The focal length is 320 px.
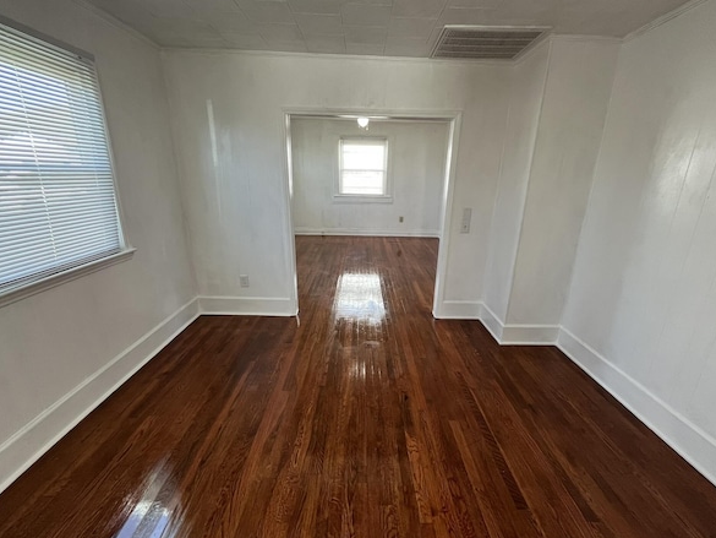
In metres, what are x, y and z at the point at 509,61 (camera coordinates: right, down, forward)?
(1.30, -1.76, 2.73)

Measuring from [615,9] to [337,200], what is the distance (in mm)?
5925

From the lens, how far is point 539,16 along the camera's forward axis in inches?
78.5

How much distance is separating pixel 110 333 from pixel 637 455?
3.33 metres

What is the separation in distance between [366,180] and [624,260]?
577 cm

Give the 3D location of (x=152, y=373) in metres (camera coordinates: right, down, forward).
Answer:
(-1.54, 0.79, 2.45)

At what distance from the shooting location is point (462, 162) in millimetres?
2961

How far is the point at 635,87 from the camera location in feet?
6.94

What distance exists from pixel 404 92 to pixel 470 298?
208 cm

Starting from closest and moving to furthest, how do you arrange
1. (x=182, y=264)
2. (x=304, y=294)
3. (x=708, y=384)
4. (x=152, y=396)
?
(x=708, y=384)
(x=152, y=396)
(x=182, y=264)
(x=304, y=294)

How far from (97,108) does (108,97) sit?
0.16 meters

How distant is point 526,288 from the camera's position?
2761mm

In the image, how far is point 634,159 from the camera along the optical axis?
212 cm

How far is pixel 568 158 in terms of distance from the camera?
245 cm

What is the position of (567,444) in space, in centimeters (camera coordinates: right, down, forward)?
(120, 101, 179)

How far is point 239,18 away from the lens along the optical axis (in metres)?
2.19

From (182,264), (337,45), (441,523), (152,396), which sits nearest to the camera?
(441,523)

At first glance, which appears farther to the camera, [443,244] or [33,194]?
[443,244]

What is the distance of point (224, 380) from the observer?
7.74 feet

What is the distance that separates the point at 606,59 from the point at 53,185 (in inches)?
143

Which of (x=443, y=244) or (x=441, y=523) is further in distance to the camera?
(x=443, y=244)

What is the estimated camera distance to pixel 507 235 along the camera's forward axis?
2844mm
